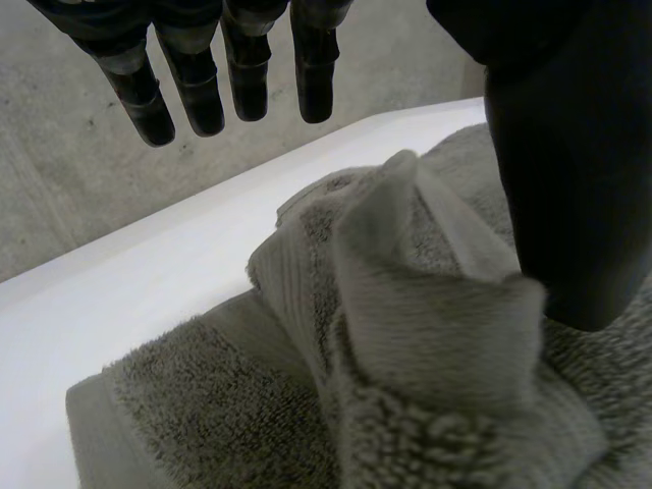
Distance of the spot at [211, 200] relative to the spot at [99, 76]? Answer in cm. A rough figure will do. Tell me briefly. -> Around 23 centimetres.
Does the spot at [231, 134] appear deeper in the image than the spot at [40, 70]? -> Yes
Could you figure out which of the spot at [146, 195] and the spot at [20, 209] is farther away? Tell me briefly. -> the spot at [146, 195]
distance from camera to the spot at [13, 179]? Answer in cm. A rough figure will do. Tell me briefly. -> Roughly 51 centimetres.
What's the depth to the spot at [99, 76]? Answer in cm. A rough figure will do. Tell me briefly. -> It's about 56 centimetres away.
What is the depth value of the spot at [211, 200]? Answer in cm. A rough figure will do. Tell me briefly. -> I'd say 62 centimetres.
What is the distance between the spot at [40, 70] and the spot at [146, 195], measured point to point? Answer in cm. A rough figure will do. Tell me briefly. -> ~20 centimetres
